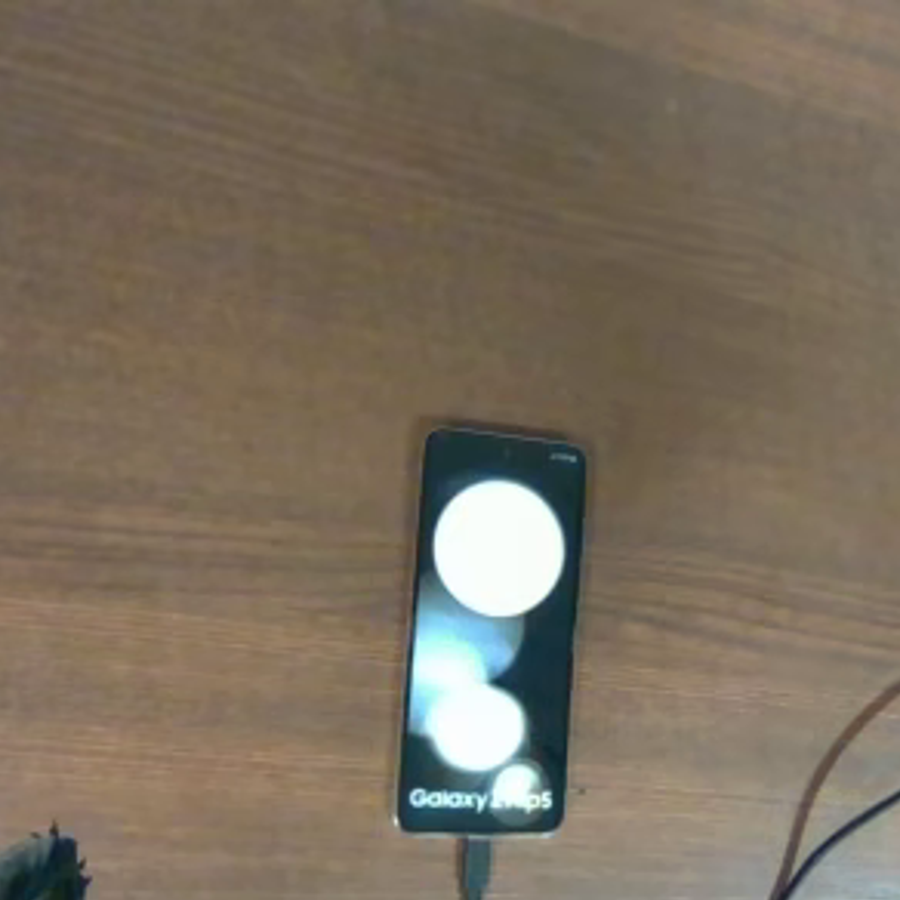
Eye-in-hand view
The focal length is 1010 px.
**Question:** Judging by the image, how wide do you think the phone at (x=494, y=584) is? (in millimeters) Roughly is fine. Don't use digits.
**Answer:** Sixty-nine millimetres.

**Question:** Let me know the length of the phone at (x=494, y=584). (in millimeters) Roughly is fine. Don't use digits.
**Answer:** One hundred sixty-five millimetres.

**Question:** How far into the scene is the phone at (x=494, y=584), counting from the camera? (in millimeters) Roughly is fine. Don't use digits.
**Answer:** Four hundred seventeen millimetres.

